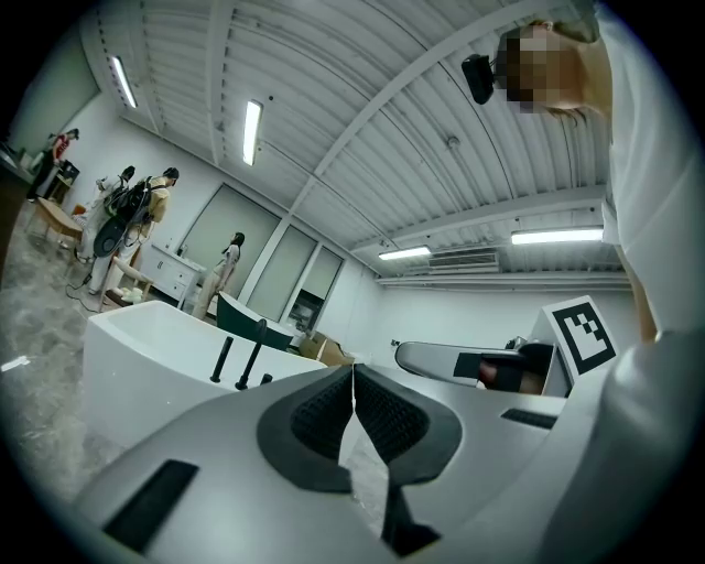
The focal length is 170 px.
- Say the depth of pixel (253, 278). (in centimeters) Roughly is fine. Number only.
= 315
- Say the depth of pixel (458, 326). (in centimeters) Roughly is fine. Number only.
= 286
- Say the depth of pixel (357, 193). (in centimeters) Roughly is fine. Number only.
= 250
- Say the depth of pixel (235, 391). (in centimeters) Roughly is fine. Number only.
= 49
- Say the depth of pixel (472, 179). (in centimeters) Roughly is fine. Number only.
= 147
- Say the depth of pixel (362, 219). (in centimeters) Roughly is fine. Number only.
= 308
